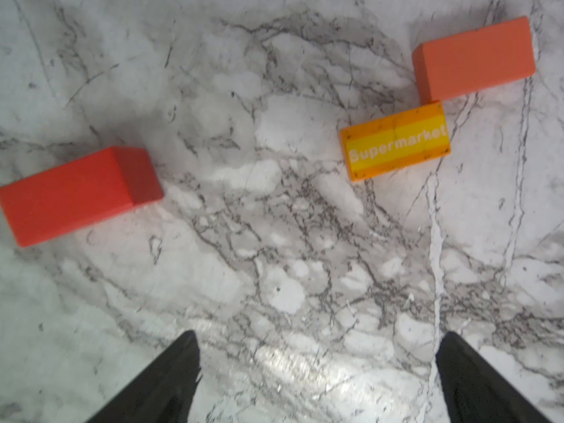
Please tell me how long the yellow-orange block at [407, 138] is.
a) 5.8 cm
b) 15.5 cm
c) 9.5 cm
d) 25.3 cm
a

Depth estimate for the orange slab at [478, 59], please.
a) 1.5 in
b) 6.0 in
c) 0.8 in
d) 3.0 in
b

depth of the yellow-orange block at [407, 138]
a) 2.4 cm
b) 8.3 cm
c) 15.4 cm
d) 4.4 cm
c

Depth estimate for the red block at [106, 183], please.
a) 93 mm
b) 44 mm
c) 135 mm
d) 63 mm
c

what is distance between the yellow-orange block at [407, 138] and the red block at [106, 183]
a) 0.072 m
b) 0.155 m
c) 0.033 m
b

